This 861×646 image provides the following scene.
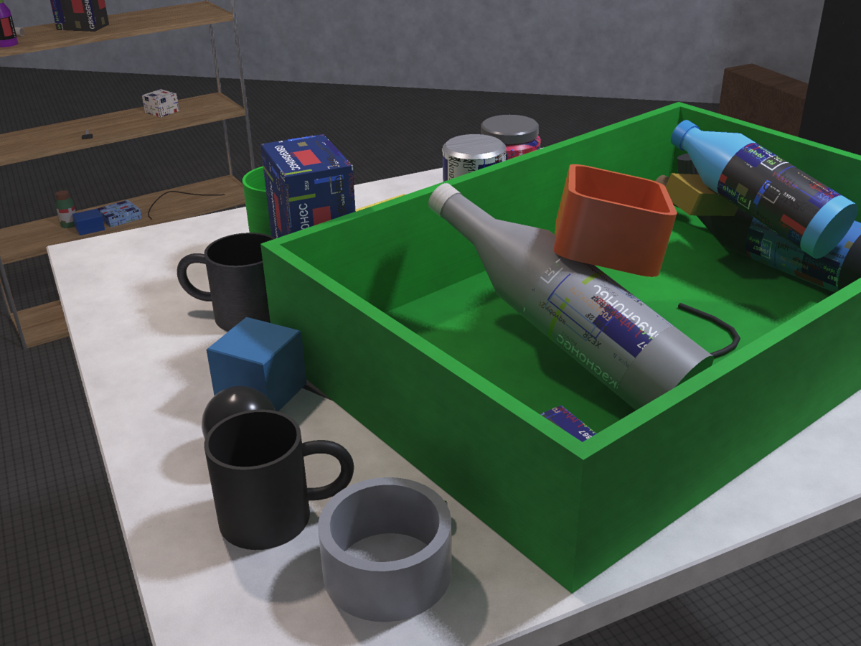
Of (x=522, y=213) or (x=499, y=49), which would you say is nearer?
(x=522, y=213)

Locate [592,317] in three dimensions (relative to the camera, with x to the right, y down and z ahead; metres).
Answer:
(0.137, -0.005, 0.791)

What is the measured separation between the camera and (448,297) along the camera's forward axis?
39.39 inches

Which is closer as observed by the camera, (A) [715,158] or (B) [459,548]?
(B) [459,548]

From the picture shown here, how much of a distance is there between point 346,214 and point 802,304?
480mm

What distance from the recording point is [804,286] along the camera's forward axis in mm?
1007

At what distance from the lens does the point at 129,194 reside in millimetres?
3131

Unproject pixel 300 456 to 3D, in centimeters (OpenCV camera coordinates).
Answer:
(-9.5, 9.7, 68.6)

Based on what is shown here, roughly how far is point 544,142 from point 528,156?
2514 mm

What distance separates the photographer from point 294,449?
2.202ft

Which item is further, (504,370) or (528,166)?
(528,166)

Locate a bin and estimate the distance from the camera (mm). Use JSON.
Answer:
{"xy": [614, 223], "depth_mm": 792}

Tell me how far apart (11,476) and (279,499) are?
4.785ft

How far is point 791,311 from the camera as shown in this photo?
37.92 inches

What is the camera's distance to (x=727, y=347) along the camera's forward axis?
89.8 centimetres

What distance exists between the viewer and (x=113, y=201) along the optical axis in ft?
10.131

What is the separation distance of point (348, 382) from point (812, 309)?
385mm

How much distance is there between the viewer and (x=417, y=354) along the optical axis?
70.4 centimetres
